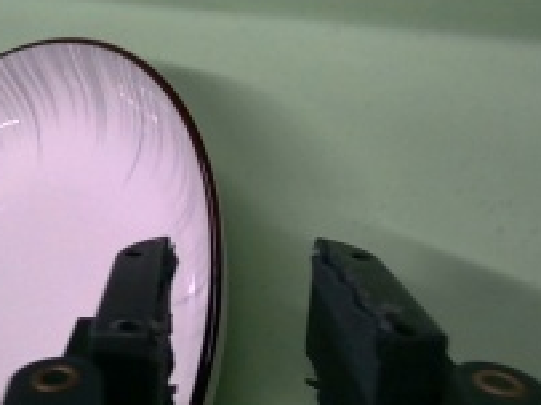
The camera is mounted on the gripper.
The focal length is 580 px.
What is the true 3D distance from pixel 518,259 to pixel 329,174? I need it in metres. Tell me briefly.
Answer: Best guess: 0.048 m.
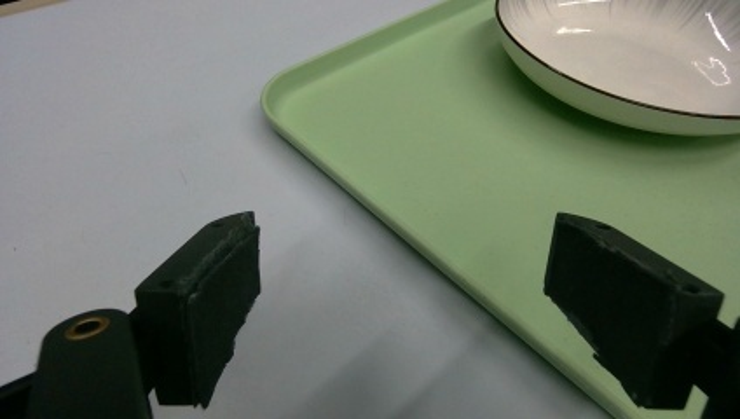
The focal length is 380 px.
What is the true 3D distance from pixel 414,95 to pixel 332,30? I need it in metres. Tell me briefly.
Answer: Best guess: 0.110 m.
